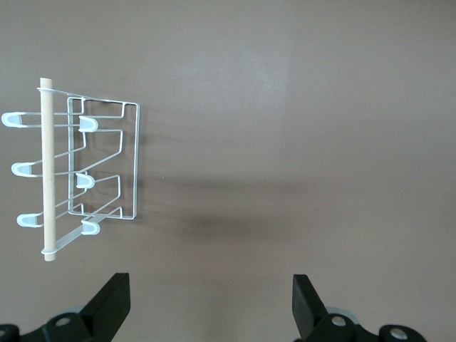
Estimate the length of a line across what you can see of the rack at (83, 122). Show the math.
True span ≈ 20.5 cm
Edges: (11, 168), (136, 172)
Span in the image = sqrt((136 - 11)^2 + (172 - 168)^2) = 125 px
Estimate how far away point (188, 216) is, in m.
0.557
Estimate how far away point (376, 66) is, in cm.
50.0
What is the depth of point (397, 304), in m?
0.587
